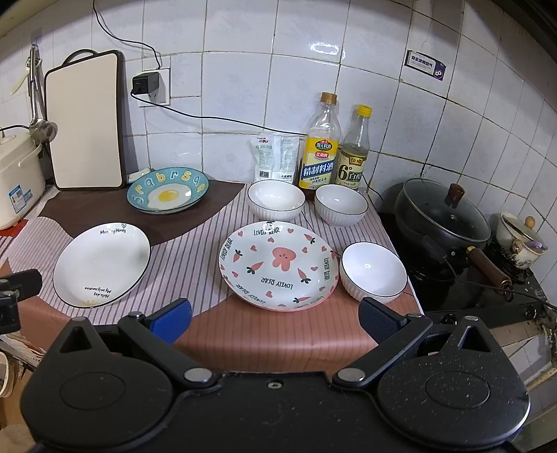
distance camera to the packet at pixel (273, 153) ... 60.1 cm
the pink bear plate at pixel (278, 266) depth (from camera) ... 45.3 cm
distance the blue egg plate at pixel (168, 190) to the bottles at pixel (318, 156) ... 37.4 cm
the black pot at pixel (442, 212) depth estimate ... 47.7 cm
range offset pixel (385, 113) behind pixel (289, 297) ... 14.4 cm
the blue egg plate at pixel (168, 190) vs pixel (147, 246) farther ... the blue egg plate at pixel (168, 190)
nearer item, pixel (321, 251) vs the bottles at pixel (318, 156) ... pixel (321, 251)
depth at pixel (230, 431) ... 4.0 cm
